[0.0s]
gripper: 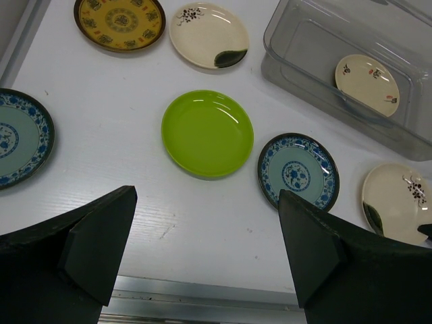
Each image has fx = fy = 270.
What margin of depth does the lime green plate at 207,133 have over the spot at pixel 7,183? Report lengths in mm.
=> Approx. 95 mm
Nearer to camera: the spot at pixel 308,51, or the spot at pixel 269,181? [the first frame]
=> The spot at pixel 269,181
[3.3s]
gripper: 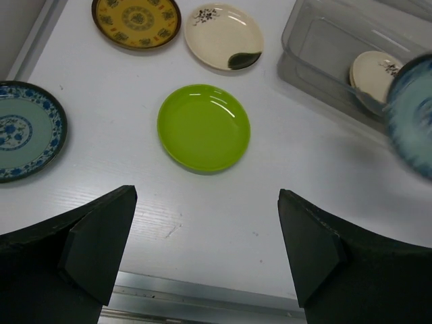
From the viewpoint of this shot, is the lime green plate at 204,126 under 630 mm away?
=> Yep
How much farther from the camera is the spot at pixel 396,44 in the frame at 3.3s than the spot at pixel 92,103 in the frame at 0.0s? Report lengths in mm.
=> 197 mm
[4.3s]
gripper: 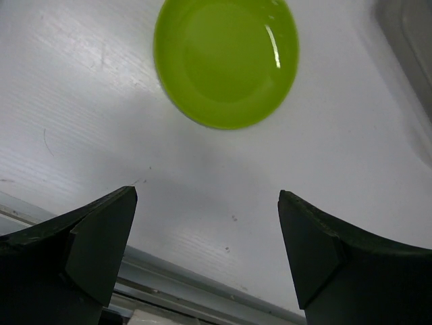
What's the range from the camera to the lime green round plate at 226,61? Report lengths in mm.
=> Approx. 275 mm
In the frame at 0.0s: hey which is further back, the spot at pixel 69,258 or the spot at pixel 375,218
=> The spot at pixel 375,218
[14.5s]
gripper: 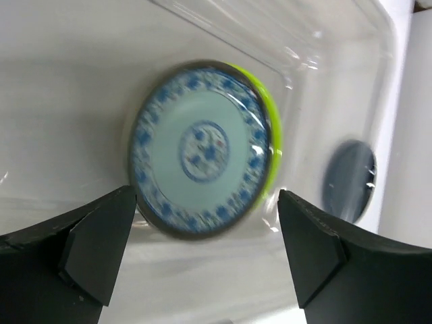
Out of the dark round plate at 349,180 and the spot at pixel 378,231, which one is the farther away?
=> The spot at pixel 378,231
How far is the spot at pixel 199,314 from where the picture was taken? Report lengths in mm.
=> Approx. 312 mm
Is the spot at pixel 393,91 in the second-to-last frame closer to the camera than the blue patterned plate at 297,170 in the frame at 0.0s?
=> Yep
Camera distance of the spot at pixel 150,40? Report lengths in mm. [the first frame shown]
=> Approx. 459 mm
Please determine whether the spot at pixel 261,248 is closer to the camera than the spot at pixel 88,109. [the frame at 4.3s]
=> Nope
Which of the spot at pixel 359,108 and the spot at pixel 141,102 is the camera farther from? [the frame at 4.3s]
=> The spot at pixel 359,108
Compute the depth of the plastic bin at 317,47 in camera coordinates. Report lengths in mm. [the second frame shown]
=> Approx. 549 mm
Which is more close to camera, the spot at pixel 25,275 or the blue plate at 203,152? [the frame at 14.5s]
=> The spot at pixel 25,275
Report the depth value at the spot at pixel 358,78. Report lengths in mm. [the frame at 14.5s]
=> Approx. 432 mm
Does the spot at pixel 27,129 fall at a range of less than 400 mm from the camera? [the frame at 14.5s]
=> Yep
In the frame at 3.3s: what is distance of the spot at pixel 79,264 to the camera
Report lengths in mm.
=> Approx. 91 mm
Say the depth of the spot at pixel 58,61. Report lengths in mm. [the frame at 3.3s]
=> Approx. 414 mm
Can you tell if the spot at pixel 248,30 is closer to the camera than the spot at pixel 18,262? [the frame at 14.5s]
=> Nope
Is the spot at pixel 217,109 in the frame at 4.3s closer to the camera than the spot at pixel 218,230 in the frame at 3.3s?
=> Yep
